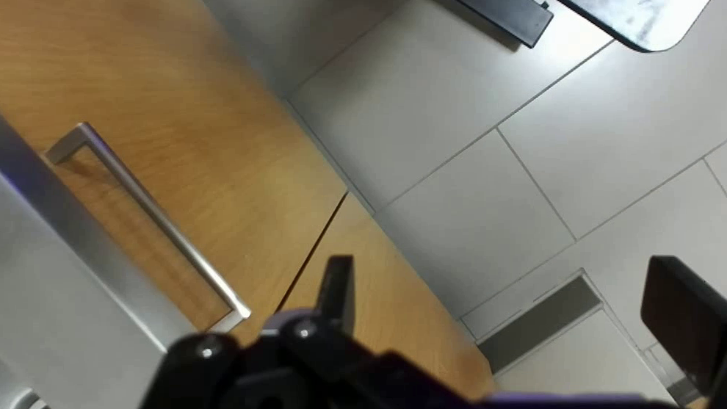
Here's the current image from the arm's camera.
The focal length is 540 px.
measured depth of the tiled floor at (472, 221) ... 117 centimetres
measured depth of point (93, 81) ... 49 centimetres
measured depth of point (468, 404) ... 8 centimetres
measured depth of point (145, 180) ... 45 centimetres
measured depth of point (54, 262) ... 29 centimetres
